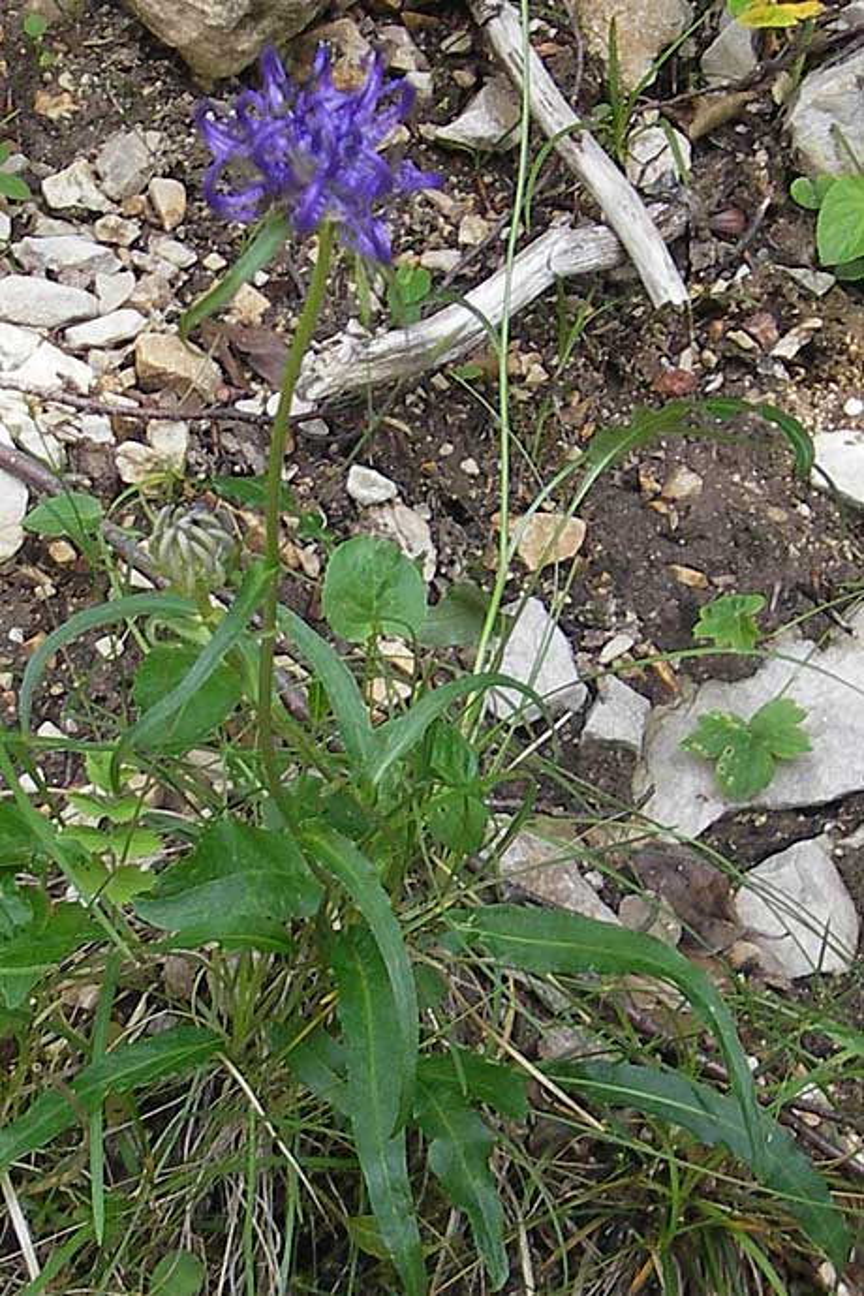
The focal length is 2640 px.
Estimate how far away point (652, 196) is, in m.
1.064
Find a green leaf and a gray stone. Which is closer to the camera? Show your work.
Green leaf: at (613, 958), depth ≈ 70.3 cm
Gray stone: at (801, 911), depth ≈ 88.4 cm
Depths: 70.3 < 88.4
Closer: green leaf
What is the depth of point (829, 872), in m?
0.898
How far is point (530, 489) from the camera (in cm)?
99.7
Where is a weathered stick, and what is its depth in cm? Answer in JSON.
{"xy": [466, 316], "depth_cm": 99.2}
